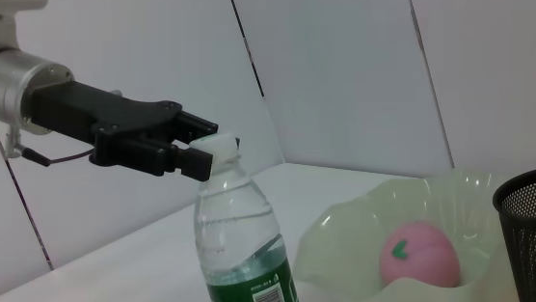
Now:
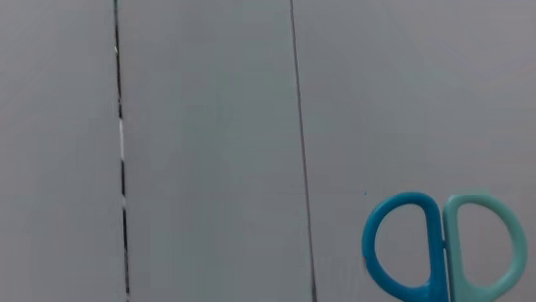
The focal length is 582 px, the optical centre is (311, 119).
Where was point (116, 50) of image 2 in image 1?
out of view
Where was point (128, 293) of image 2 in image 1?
[255, 71]
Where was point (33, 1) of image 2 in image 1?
out of view
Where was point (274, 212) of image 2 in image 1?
out of view
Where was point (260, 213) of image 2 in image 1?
out of view
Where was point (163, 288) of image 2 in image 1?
[284, 57]
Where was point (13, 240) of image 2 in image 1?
[156, 43]
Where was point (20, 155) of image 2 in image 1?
out of view
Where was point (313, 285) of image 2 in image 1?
[413, 12]
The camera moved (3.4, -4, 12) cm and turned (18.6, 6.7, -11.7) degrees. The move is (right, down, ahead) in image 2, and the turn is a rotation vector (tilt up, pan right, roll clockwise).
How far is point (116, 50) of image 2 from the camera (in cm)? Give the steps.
Match in image 1: out of view, so can't triangulate
Estimated depth ≈ 85.2 cm
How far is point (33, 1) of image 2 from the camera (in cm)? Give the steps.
Match in image 1: out of view, so can't triangulate
Estimated depth ≈ 78.4 cm
